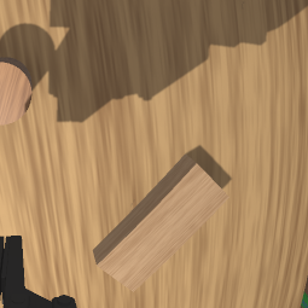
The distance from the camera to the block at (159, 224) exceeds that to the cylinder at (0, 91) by 3.3 inches.
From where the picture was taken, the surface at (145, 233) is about 11.2 inches away.
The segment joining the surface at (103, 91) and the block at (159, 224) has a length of 4.0 inches.
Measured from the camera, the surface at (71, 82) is 10.3 inches away.
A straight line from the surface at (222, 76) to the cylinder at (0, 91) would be 6.4 inches long.
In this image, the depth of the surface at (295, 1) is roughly 11.5 inches.
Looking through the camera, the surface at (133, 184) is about 11.6 inches away.
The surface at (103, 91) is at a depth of 10.6 inches.
